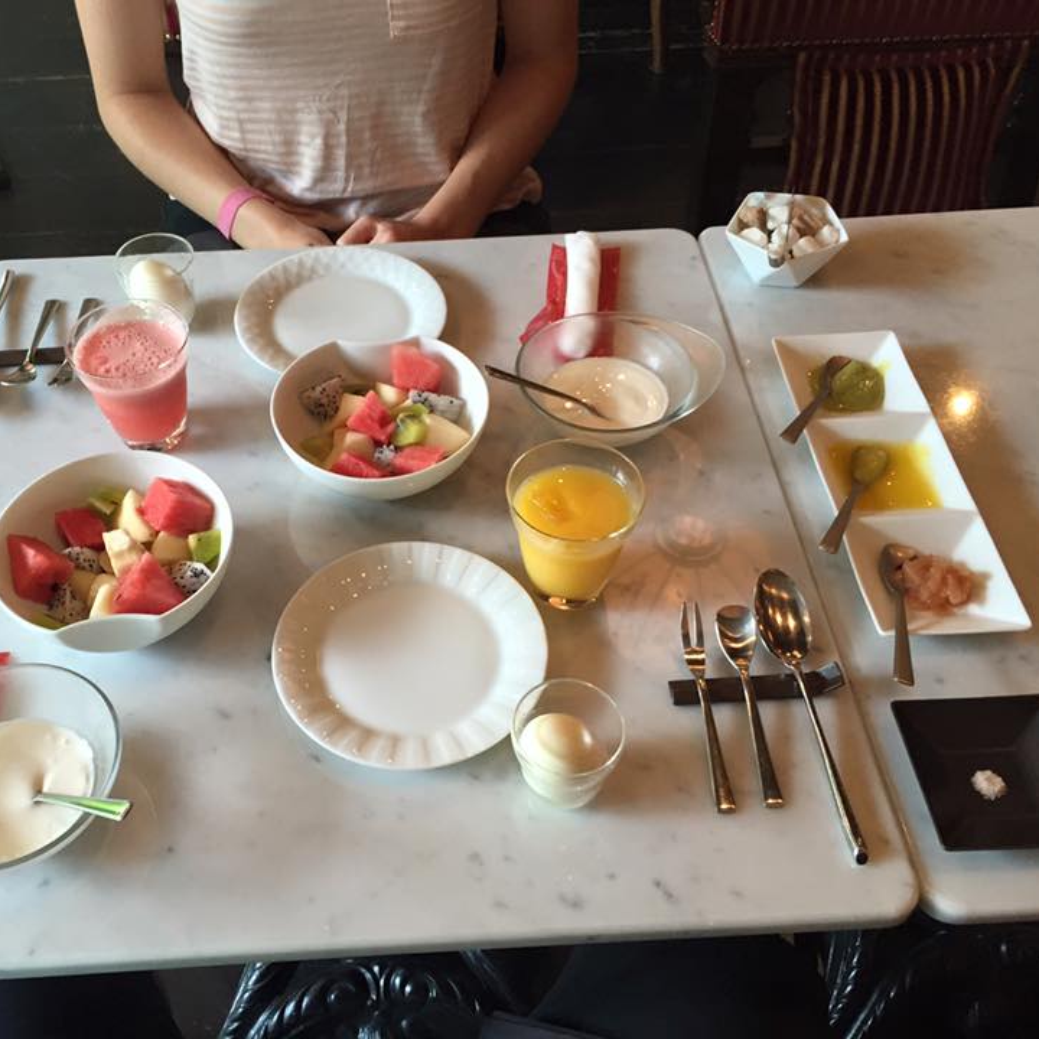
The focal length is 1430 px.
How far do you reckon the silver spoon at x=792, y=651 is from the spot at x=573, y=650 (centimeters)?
Roughly 13.8 cm.
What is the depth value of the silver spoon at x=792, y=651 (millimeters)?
Roughly 905 mm.
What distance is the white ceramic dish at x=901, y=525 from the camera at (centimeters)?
Roughly 96.0 cm.
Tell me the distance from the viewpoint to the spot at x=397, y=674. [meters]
Roughly 0.913 m.
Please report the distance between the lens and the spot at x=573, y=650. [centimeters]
Roughly 92.3 cm.
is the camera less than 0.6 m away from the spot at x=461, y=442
No.
